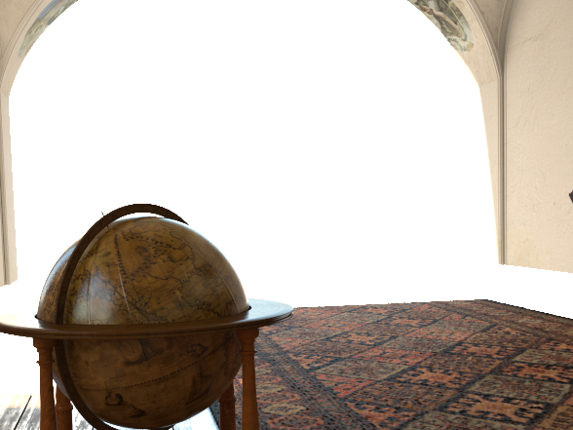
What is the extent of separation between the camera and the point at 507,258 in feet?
66.1

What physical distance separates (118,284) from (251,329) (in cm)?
54

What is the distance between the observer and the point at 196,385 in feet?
11.0

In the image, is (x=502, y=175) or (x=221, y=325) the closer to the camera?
(x=221, y=325)

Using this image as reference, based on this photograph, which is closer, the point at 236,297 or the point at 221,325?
the point at 221,325

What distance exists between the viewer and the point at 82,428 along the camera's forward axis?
18.1 ft

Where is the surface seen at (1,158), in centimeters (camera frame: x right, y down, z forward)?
(-610, -122, 1818)

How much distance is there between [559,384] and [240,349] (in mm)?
3875

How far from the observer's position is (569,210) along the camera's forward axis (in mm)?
17433

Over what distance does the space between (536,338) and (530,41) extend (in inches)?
452

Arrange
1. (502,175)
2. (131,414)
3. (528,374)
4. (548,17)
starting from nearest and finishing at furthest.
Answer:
(131,414) → (528,374) → (548,17) → (502,175)

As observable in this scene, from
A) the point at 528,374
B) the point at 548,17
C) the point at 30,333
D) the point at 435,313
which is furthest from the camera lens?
the point at 548,17

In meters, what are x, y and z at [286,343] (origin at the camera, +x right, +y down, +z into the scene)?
(0.01, 1.33, 8.87)

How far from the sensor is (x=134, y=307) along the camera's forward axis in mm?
3216

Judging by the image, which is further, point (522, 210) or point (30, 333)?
point (522, 210)

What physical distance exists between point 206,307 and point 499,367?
465cm

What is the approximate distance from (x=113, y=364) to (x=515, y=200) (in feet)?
57.3

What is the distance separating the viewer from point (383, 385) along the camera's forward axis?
6679mm

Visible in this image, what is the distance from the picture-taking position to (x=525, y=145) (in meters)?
19.2

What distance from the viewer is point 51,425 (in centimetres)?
317

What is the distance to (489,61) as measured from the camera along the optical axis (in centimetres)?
2043

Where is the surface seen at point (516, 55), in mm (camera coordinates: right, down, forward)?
(4938, -3416, 19618)

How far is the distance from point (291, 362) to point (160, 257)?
4643 mm
